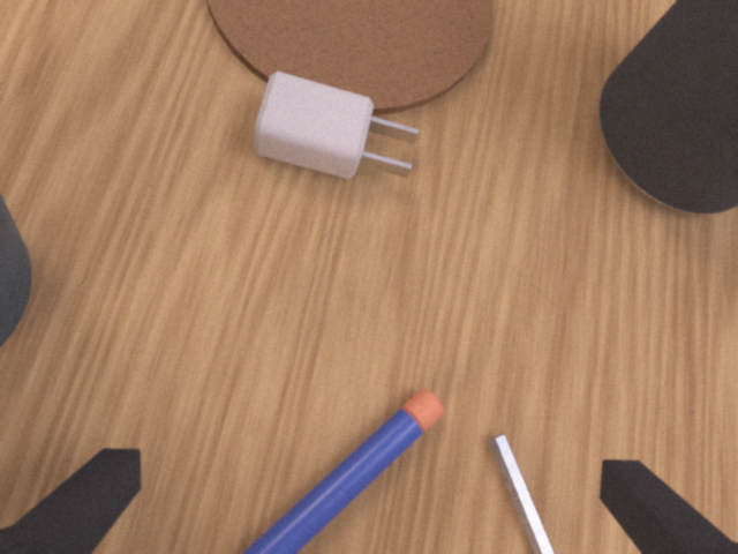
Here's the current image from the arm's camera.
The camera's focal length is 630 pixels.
Camera-to-pen at [349, 477] range, in centimetres? 16.4 cm
Please report the distance between the lens and the charger at [323, 128]. Measure in centimetres. 18.4 cm
How far does point [486, 547] lie from the point of view of this shot, in centimetres? 17.4 cm
Camera distance of point [601, 532], in centimetres? 18.2 cm
distance from camera to point [147, 66], in centimetres? 20.0 cm
Could you work out the distance between point [130, 277] and the charger at [323, 128], in centimetres? 7.0 cm
Looking at this photo, what's the depth of point [362, 536], in centimetres? 16.9 cm
How far is point [130, 277] from where the picture was taken, in centimetres? 17.9 cm
